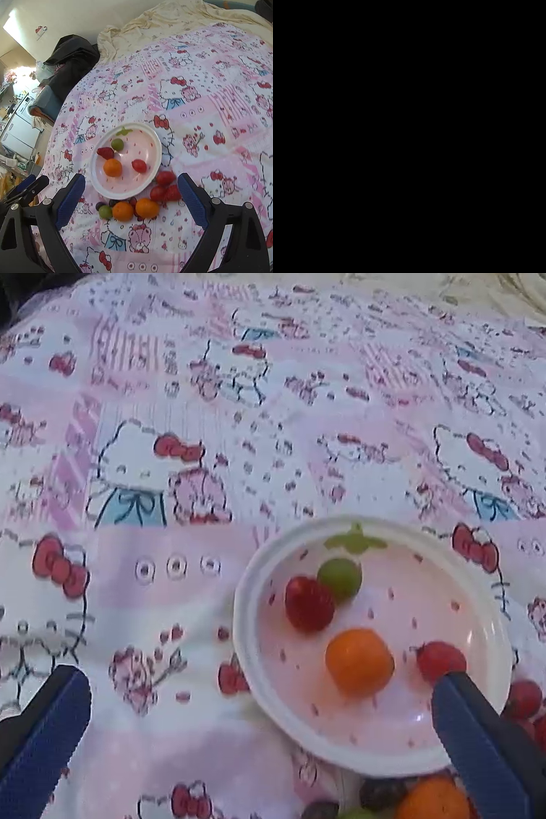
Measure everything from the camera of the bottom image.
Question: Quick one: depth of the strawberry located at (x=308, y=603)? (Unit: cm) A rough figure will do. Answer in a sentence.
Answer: The distance between the lens and the strawberry located at (x=308, y=603) is 28cm.

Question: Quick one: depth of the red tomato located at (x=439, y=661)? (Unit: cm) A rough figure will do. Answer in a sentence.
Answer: The distance between the lens and the red tomato located at (x=439, y=661) is 27cm.

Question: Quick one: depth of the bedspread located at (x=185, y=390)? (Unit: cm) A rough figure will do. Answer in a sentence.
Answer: The distance between the lens and the bedspread located at (x=185, y=390) is 43cm.

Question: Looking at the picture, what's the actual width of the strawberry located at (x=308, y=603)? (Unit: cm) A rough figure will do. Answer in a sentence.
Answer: The strawberry located at (x=308, y=603) has a width of 3cm.

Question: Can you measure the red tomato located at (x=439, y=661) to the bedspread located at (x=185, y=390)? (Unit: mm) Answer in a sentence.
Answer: Taking depth into account, the red tomato located at (x=439, y=661) and the bedspread located at (x=185, y=390) are 345mm apart.

